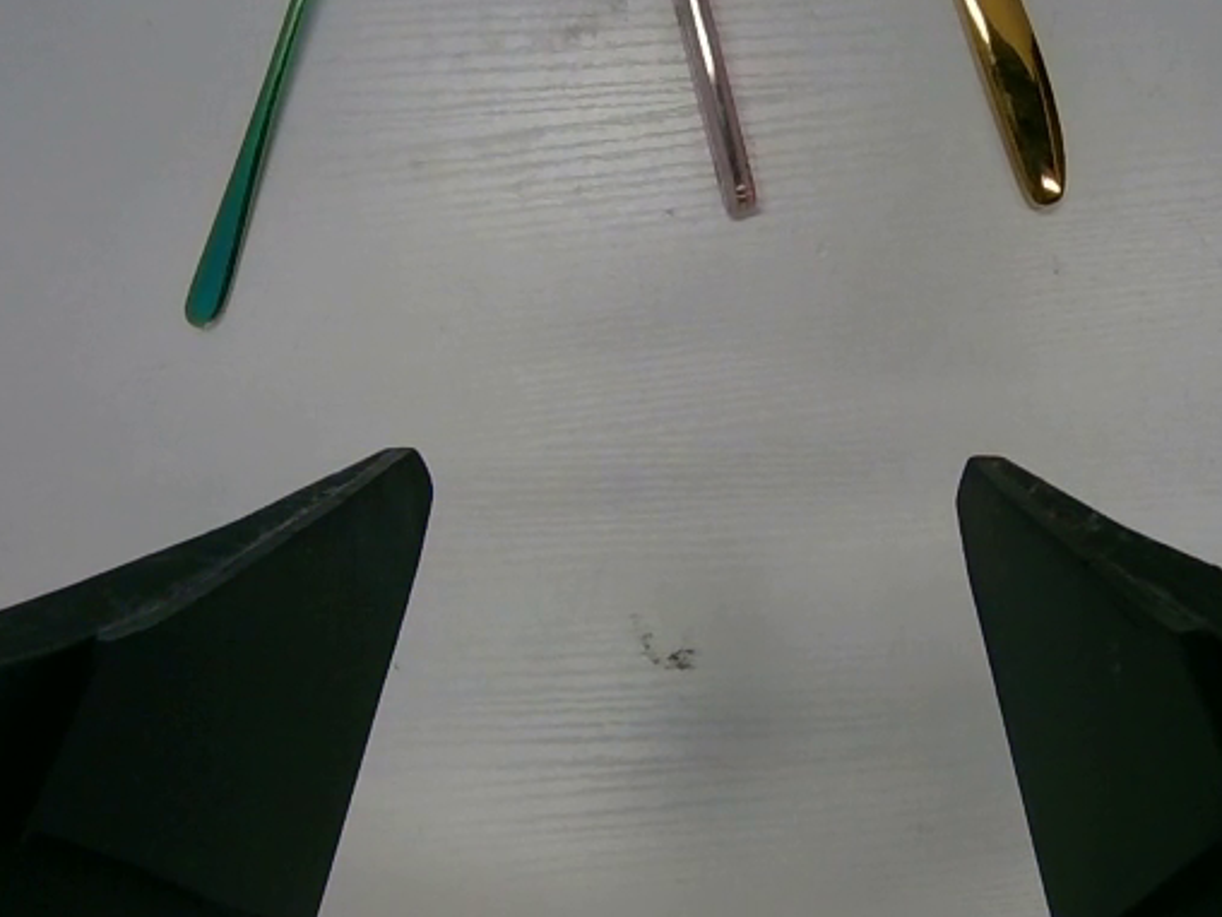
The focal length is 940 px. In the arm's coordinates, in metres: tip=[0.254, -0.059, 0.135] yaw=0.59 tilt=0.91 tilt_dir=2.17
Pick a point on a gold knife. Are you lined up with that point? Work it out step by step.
Gold knife: pixel (989, 42)
Where the gripper would land if lowered vertically: (711, 438)
Offset right in the picture ≈ 0.078 m
Offset up in the picture ≈ 0.113 m
Picture right, in the arm's axes = (cos(yaw), sin(yaw)) = (cos(0.59), sin(0.59)) = (0.831, 0.556)
Picture up, in the arm's axes = (-sin(yaw), cos(yaw)) = (-0.556, 0.831)
Move = offset right * picture right + offset up * picture up = 0.078 * (0.831, 0.556) + 0.113 * (-0.556, 0.831) = (0.002, 0.137) m
Target = tip + move = (0.254, -0.059) + (0.002, 0.137) = (0.256, 0.078) m
Distance to move = sqrt(0.002^2 + 0.137^2) = 0.137 m
Lined up (within 0.02 m)? 0.137 >= 0.02, so no
